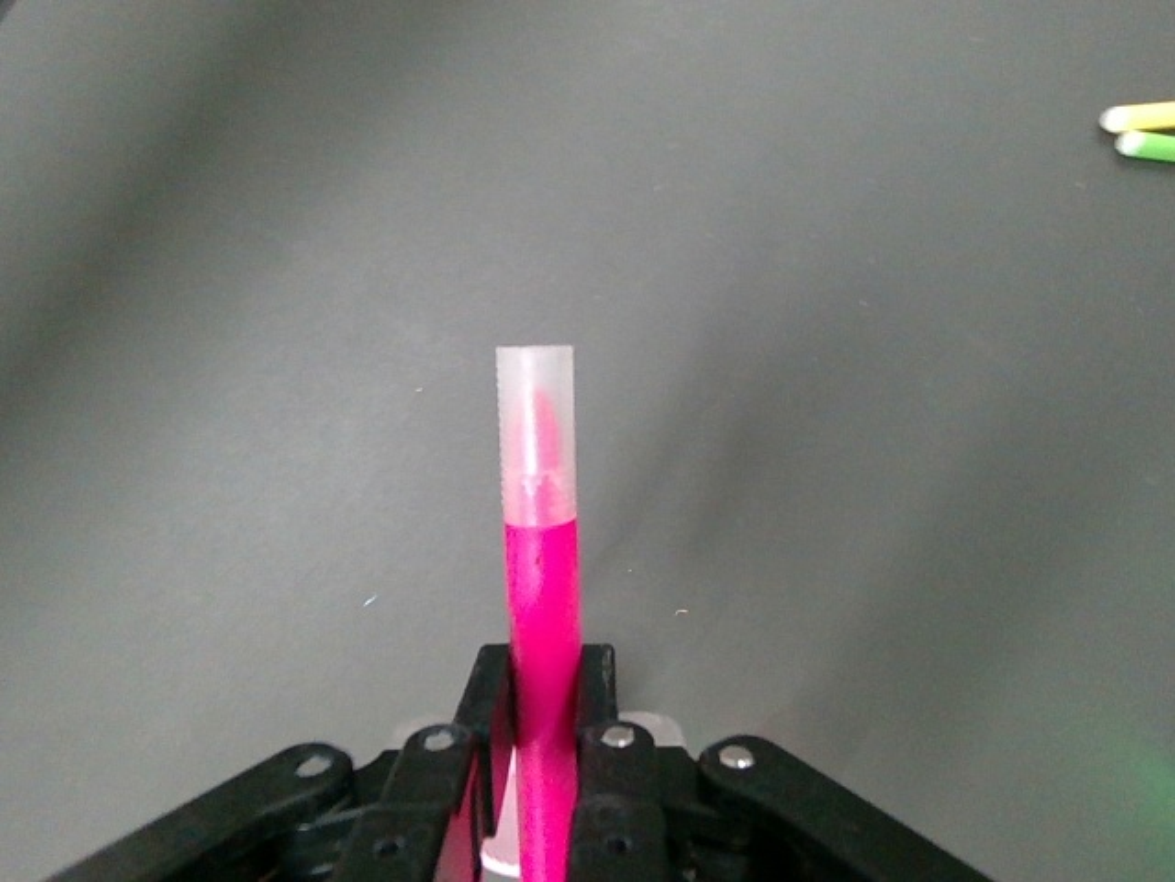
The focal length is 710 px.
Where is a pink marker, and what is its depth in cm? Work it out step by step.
Location: (537, 390)
Edges: (508, 615), (578, 613)
Apparent size = sqrt((578 - 508)^2 + (615 - 613)^2) = 70 px
Real size: about 1.4 cm
Distance = focal length * real size / apparent size = 710 * 1.4 / 70 = 14.2 cm
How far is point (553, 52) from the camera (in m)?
0.441
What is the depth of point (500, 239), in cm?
44.7
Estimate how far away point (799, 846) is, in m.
0.094
